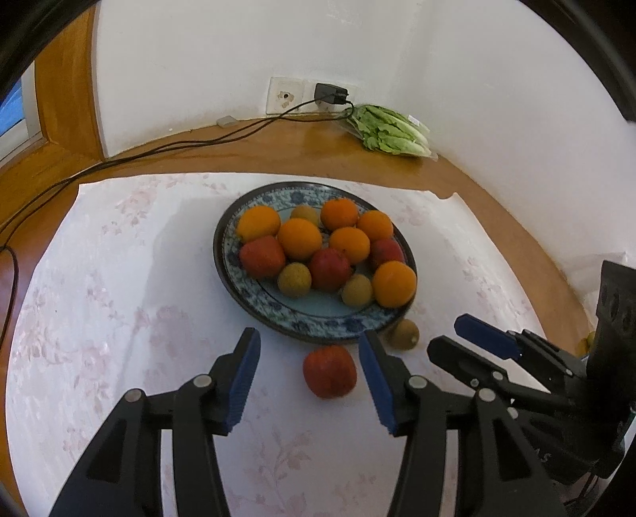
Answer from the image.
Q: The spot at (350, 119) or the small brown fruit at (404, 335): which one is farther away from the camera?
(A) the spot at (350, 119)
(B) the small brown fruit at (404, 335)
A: (A)
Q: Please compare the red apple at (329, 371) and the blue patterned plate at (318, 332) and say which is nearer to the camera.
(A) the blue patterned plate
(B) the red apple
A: (B)
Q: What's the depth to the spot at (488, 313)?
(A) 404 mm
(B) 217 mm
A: (B)
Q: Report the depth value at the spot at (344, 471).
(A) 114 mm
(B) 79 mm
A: (A)
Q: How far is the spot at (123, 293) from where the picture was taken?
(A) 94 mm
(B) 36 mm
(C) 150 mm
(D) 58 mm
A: (C)
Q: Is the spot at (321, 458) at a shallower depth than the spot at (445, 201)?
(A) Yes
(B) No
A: (A)
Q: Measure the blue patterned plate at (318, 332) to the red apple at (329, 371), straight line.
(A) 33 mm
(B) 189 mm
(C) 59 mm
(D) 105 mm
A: (A)
